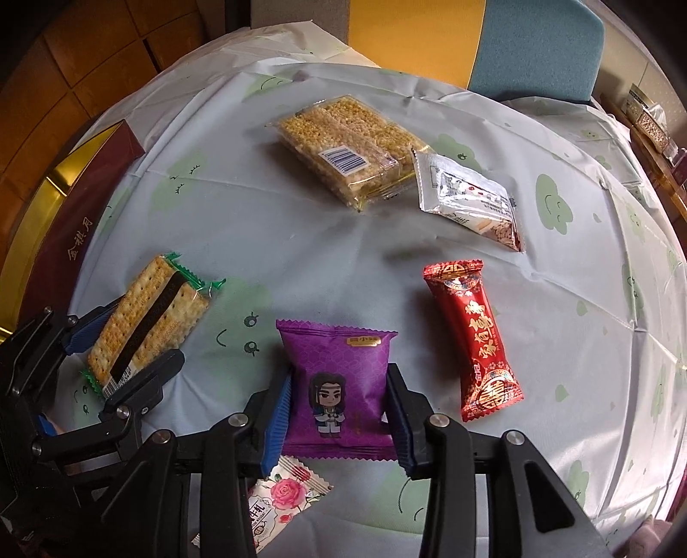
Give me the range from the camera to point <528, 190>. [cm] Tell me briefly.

16.2 cm.

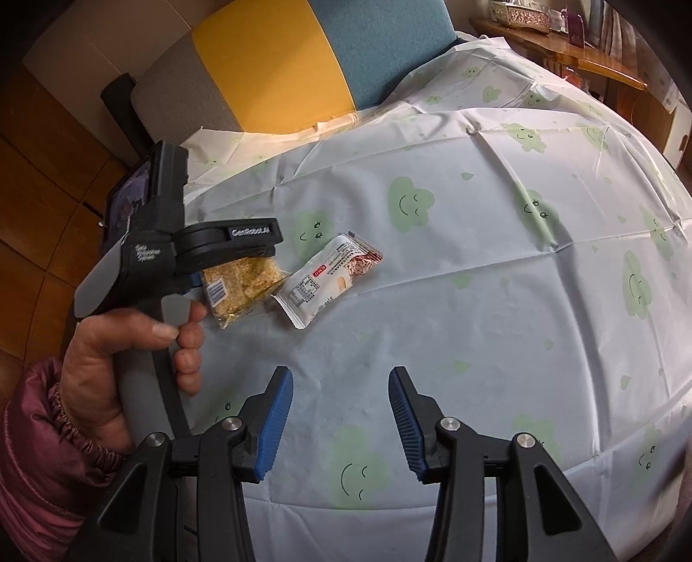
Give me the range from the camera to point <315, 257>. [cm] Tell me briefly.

22.0 cm.

